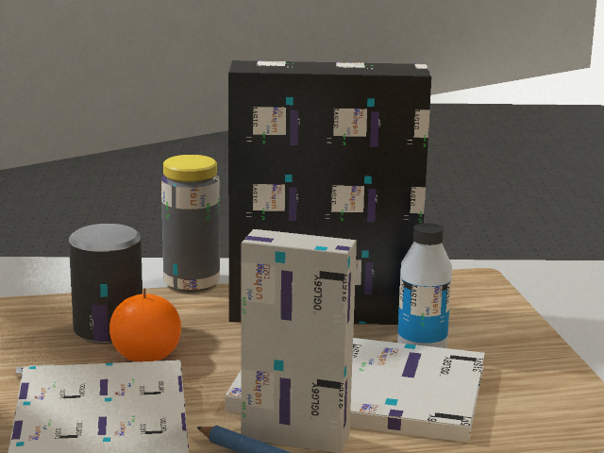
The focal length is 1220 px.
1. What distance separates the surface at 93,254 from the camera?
Around 1.23 meters.
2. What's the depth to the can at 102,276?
It's roughly 1.24 meters from the lens.
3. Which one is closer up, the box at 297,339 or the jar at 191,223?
The box is nearer.
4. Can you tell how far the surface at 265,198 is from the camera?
1.28 meters from the camera.
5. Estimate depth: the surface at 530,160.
Somewhere near 4.90 meters.
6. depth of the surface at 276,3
It's about 5.21 meters away.
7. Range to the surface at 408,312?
It's about 1.25 meters away.
